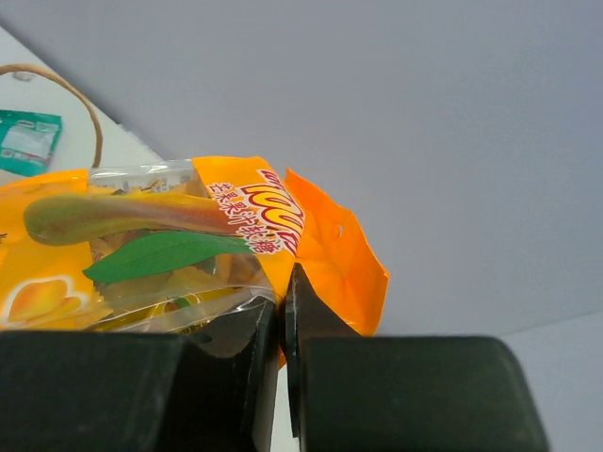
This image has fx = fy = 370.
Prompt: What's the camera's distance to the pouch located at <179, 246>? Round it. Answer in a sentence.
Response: Measured from the camera, the pouch located at <179, 246> is 14 centimeters away.

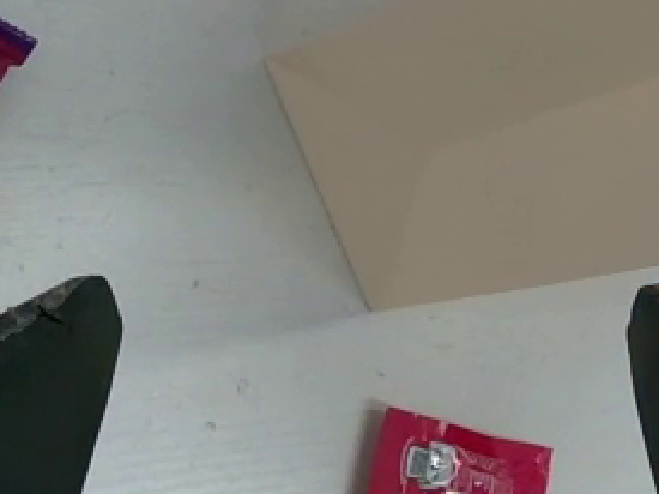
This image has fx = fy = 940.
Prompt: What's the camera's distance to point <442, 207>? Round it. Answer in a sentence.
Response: Measured from the camera, point <442, 207> is 35 centimeters away.

